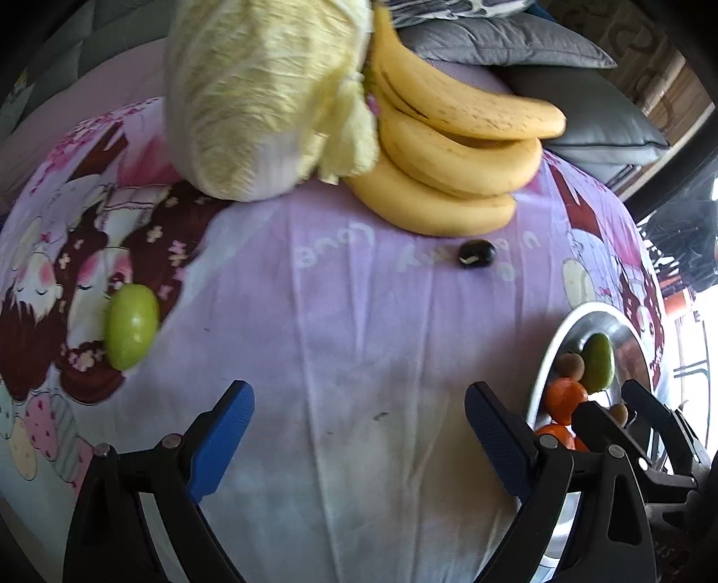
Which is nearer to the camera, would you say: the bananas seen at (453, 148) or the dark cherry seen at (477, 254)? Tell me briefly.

The nearer one is the bananas.

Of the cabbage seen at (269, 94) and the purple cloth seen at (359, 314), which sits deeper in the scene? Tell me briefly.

The purple cloth.

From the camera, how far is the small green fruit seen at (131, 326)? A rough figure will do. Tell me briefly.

Maybe 12 centimeters.

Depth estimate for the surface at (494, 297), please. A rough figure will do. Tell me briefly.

18 centimeters.

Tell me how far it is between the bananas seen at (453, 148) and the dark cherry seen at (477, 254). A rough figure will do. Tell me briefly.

About 7 centimeters, straight-line.

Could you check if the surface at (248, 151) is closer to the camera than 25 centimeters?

yes

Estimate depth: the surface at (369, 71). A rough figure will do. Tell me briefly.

12 centimeters from the camera.

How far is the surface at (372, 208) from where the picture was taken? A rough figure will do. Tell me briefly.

Depth: 17 centimeters.

